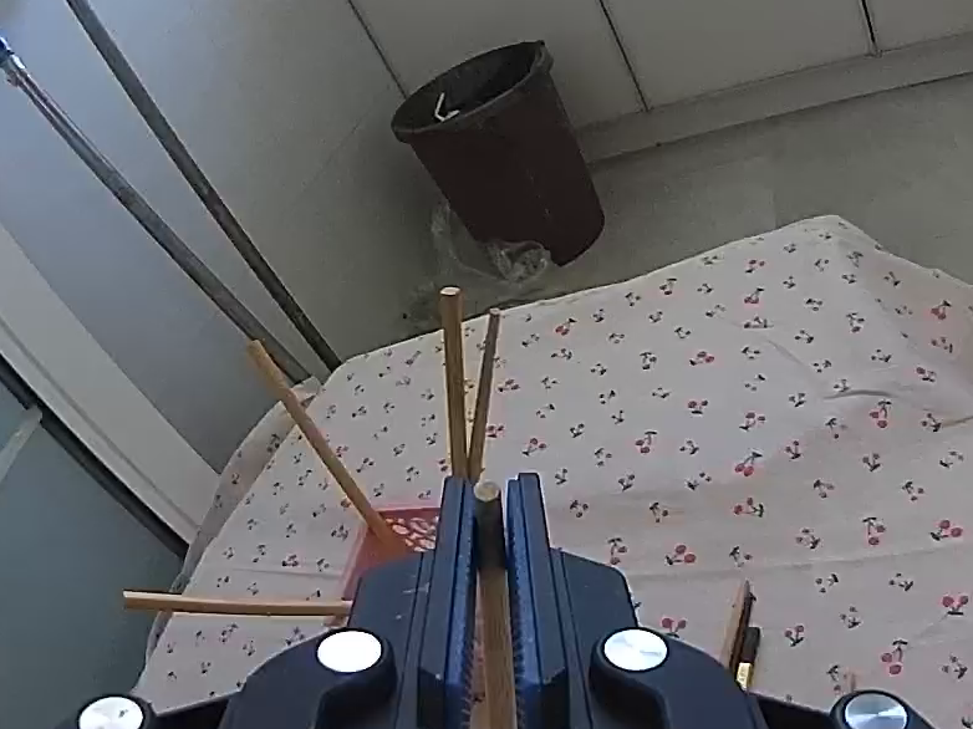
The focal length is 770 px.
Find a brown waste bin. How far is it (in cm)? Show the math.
Position in the image: (507, 153)
Opposite edges: (437, 187), (578, 140)
Span in the image = √((578 − 437)² + (187 − 140)²) = 149 px
True span ≈ 22.1 cm
Distance = focal length × true span ÷ span in the image = 770 × 22.1 ÷ 149 = 114.2 cm
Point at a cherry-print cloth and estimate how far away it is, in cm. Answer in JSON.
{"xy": [818, 464], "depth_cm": 41.2}
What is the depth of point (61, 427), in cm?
56.2
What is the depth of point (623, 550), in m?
0.438
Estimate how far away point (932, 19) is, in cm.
101.0
